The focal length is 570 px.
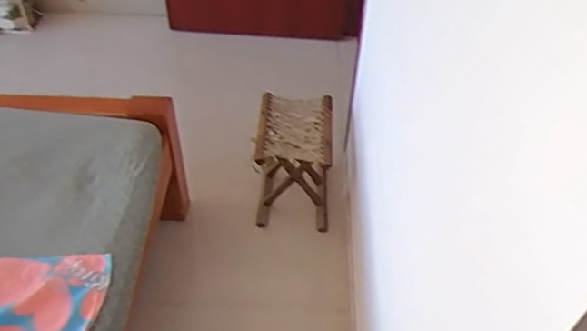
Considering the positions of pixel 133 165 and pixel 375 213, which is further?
pixel 375 213

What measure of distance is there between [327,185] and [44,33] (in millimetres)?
1153

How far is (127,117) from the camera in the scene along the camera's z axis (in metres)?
1.40

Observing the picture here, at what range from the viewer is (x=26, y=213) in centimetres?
117.4

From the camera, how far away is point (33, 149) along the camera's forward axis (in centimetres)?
119.8

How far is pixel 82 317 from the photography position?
40.72 inches

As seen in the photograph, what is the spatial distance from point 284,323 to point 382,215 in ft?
1.53

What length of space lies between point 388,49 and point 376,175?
39.3 centimetres

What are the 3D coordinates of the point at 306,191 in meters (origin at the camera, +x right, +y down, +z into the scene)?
(0.041, 0.080, 1.743)

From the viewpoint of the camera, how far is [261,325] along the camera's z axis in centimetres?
182.0

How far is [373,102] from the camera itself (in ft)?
5.68

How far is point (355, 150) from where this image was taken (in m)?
1.78

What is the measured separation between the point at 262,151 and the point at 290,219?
344mm

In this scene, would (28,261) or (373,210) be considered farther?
(373,210)

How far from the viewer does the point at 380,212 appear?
5.816ft

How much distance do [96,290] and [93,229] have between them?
160mm

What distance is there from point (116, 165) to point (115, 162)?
0.01 meters

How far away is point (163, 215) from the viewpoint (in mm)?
1607

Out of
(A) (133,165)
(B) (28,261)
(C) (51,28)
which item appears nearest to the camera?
(B) (28,261)

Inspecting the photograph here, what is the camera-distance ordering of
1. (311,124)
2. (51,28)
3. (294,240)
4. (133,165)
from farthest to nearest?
(51,28) > (294,240) > (311,124) > (133,165)

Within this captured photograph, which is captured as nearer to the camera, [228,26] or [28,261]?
[28,261]

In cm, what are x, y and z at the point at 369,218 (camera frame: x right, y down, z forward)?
(23.9, 16.7, 177.9)

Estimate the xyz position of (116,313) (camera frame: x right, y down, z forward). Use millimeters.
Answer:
(-339, 283, 1086)
